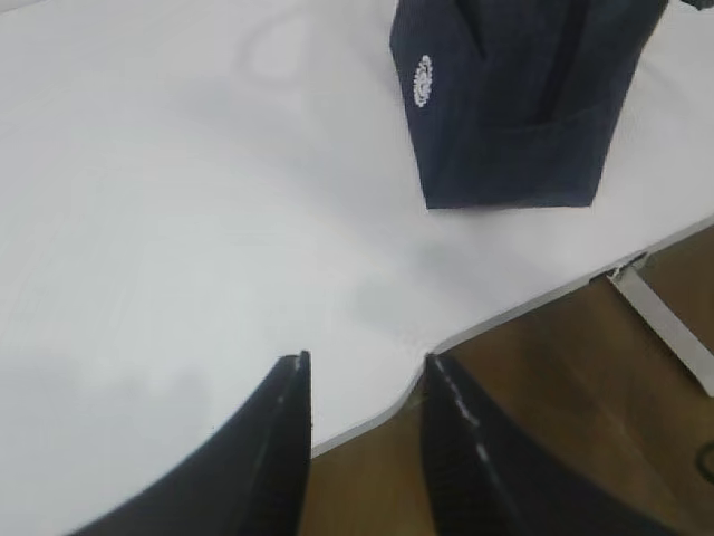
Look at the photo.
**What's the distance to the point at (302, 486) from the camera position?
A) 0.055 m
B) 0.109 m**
B

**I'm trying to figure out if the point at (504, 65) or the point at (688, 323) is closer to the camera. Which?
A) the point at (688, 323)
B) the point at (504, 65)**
B

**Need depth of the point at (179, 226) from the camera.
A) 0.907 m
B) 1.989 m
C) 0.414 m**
C

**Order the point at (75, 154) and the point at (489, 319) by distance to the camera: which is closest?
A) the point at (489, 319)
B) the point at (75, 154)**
A

